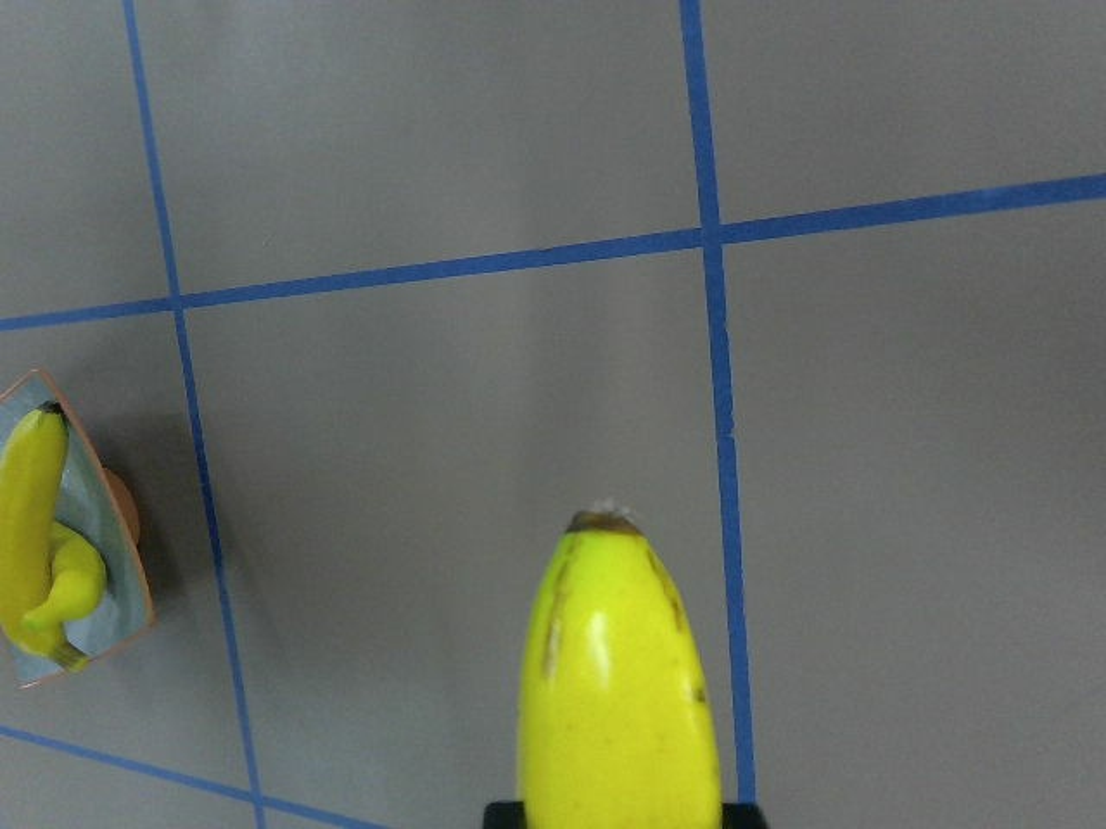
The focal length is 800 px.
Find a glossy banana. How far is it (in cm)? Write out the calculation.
Pixel: (616, 726)
Edge pixels: (522, 670), (700, 670)
Apparent size = 700 - 522 = 178 px
Physical size ~ 3.3 cm
Distance from the camera = focal length * physical size / apparent size = 800 * 3.3 / 178 = 14.8 cm
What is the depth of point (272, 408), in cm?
56.3
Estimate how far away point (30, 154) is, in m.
0.633
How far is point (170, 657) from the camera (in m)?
0.660
